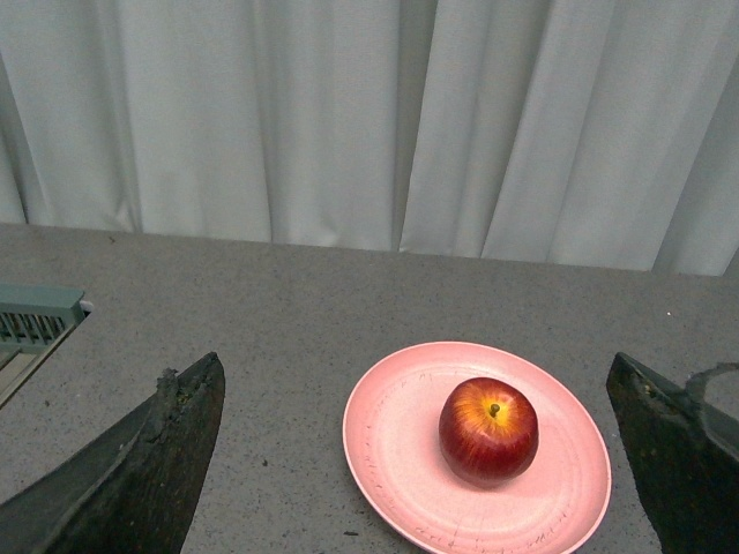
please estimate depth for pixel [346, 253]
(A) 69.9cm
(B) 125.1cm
A
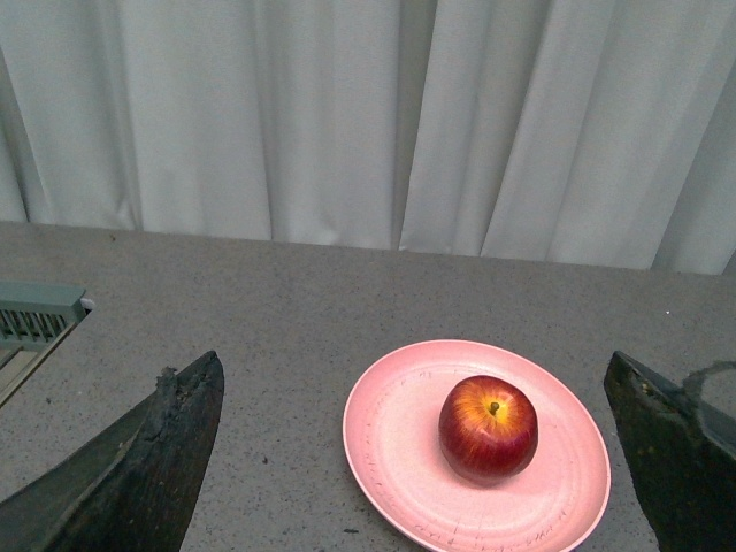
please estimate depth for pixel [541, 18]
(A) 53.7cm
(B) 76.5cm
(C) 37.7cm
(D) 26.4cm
A
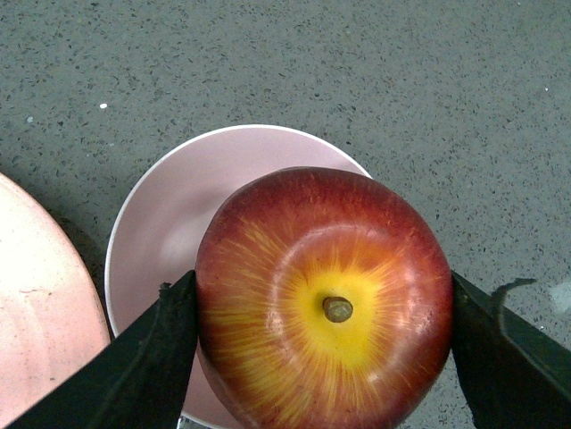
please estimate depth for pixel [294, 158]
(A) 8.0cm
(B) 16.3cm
B
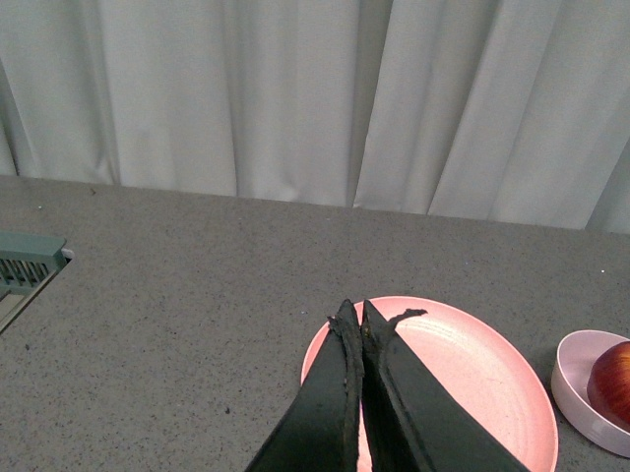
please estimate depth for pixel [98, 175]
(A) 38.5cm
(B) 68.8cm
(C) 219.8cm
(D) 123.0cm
B
